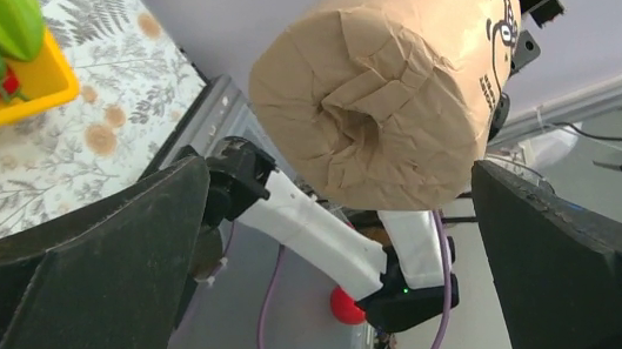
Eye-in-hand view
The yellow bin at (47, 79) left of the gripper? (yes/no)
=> yes
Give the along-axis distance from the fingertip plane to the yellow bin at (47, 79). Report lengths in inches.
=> 9 inches
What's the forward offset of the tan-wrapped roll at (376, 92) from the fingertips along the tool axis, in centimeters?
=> 4 centimeters
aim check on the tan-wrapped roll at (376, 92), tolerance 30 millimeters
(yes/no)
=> yes
